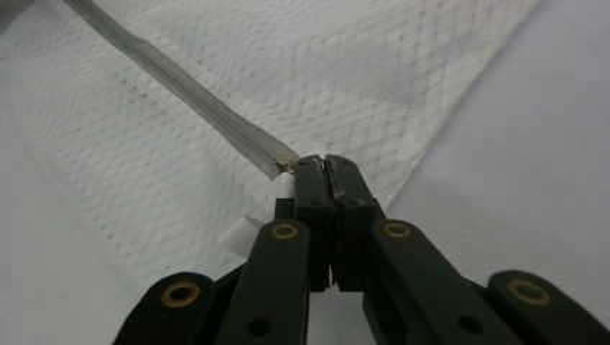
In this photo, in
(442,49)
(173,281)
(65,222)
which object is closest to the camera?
(173,281)

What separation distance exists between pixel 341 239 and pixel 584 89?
0.11m

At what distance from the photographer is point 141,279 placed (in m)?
0.12

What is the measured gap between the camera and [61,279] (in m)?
0.15

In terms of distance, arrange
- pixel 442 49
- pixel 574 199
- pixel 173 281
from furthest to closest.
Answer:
pixel 442 49, pixel 574 199, pixel 173 281

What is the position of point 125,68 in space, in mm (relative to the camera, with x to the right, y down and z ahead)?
(-105, -61, 183)

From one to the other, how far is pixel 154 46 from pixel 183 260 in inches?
5.34

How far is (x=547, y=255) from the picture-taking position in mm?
98

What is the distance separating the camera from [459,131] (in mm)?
120

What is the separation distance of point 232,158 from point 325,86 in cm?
5.1

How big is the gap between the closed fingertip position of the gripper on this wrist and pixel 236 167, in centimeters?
3.9

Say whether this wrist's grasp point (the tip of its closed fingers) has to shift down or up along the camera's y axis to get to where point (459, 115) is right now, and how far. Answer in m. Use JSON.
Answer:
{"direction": "up", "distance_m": 0.029}

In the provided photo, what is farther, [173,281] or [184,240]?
[184,240]

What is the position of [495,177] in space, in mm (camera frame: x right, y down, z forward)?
(68, 2, 110)

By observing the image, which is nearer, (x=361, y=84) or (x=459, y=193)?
(x=459, y=193)

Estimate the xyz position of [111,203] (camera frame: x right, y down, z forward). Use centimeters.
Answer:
(-9.0, 1.5, 14.5)

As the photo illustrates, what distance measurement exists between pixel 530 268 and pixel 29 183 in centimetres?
24.5

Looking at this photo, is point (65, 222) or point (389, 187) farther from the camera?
point (65, 222)

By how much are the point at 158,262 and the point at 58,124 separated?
0.418ft

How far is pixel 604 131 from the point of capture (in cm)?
10.6

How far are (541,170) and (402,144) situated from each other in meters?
0.05

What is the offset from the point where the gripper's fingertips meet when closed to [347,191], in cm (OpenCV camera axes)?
(0.2, -0.2, -3.3)

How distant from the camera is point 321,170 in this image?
0.310 feet

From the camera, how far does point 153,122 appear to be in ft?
0.53

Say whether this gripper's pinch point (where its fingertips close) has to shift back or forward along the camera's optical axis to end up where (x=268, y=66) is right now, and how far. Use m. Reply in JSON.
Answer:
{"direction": "forward", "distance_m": 0.041}

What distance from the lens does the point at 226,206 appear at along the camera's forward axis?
0.392 ft

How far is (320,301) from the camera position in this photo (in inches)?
4.40
